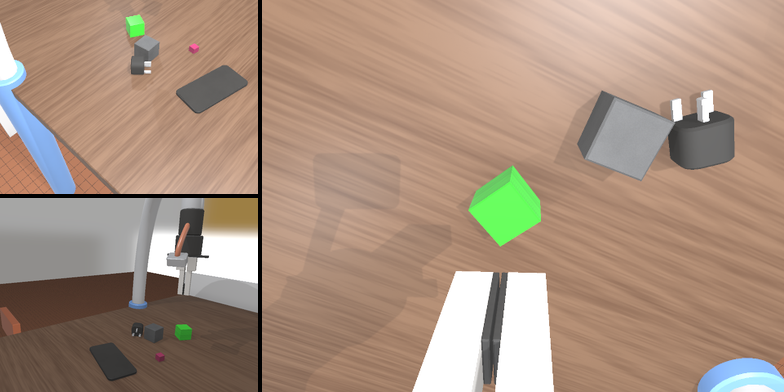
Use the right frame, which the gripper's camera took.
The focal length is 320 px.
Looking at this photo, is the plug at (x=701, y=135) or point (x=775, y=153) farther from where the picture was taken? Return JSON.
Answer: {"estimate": "point (x=775, y=153)"}
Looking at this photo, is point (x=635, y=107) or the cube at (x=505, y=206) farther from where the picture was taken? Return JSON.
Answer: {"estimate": "cube at (x=505, y=206)"}
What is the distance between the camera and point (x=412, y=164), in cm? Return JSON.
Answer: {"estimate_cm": 27.1}
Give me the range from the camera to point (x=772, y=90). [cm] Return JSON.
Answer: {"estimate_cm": 23.9}
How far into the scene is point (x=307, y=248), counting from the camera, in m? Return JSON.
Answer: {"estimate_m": 0.309}
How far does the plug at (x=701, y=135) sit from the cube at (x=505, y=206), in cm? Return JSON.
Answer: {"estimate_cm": 14.4}
